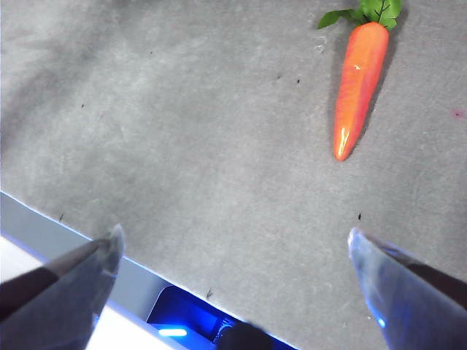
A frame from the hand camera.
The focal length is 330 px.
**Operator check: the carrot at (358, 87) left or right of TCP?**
Should be right.

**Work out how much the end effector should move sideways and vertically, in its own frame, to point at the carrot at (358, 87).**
Move 0.114 m right and 0.036 m up.

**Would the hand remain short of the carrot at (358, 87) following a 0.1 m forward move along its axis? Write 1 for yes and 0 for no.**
1

